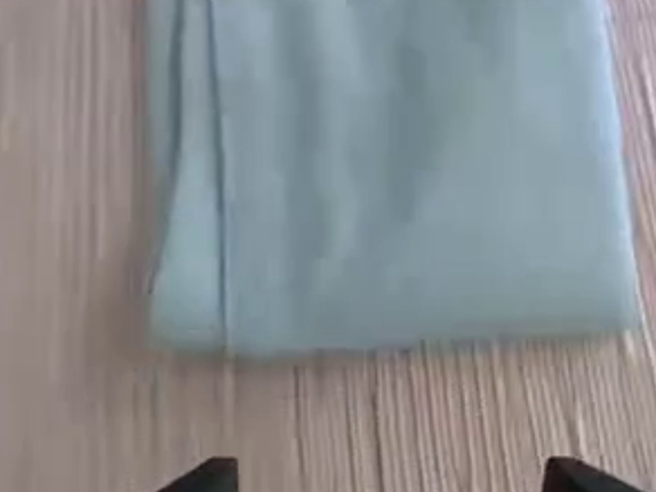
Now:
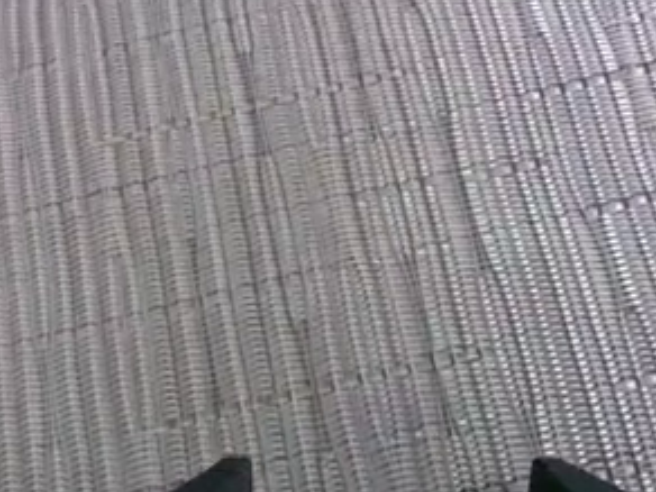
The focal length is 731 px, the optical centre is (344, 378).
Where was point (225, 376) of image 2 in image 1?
out of view
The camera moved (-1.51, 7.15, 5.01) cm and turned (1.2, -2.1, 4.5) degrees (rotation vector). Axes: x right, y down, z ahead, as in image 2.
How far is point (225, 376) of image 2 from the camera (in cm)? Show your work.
Match in image 1: out of view, so can't triangulate
Depth ≈ 13.2 cm
